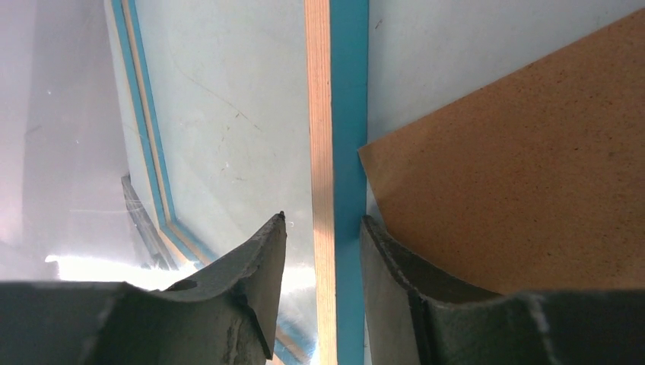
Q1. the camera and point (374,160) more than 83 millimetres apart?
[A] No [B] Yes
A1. [B] Yes

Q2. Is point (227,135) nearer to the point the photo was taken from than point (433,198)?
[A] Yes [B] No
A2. [B] No

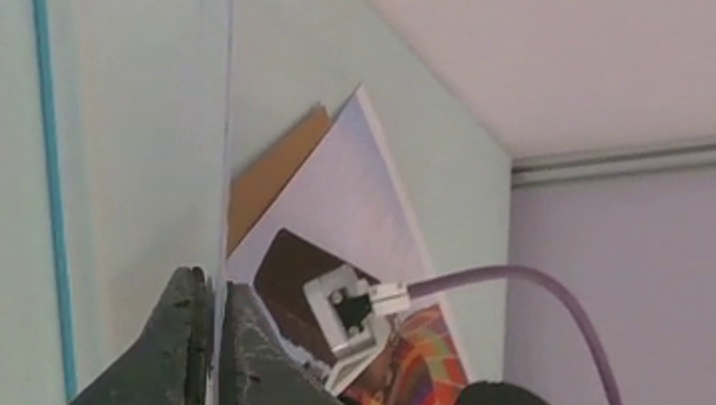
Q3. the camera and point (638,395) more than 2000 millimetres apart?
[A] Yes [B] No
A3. [B] No

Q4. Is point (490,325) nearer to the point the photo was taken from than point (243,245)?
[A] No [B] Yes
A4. [A] No

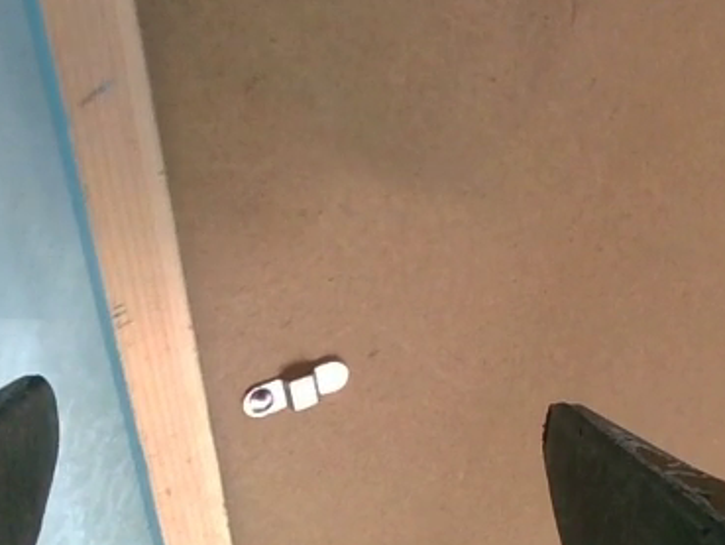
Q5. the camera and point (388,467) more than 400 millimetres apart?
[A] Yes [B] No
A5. [B] No

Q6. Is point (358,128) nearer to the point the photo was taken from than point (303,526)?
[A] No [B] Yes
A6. [B] Yes

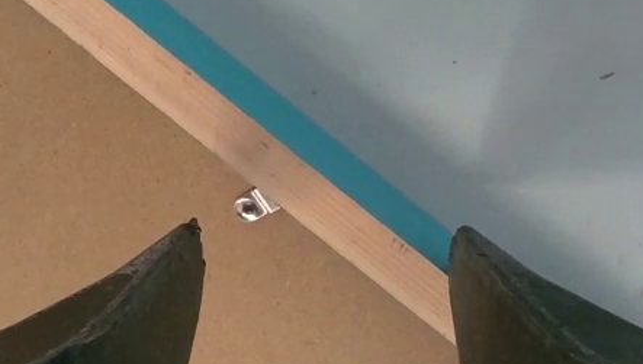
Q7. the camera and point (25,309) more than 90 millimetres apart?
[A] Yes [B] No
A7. [A] Yes

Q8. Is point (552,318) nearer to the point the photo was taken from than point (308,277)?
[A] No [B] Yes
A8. [B] Yes

